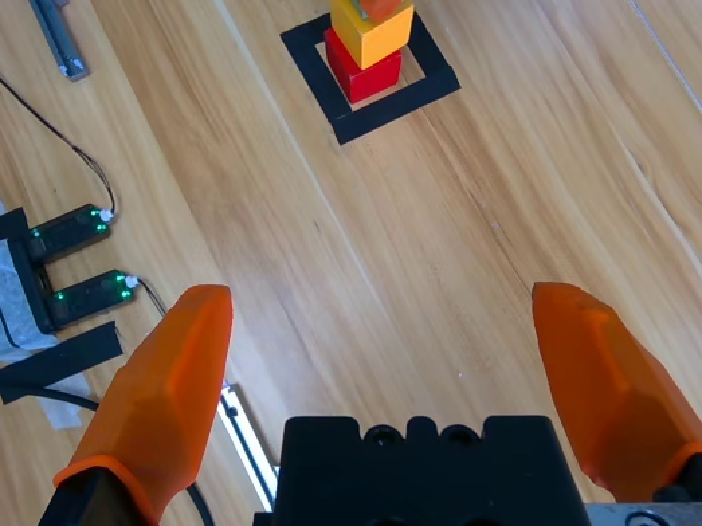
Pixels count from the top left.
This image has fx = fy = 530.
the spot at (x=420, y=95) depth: 39.6 centimetres.
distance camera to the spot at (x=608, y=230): 37.8 centimetres.
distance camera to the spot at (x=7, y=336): 35.1 centimetres.
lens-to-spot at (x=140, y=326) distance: 37.0 centimetres.
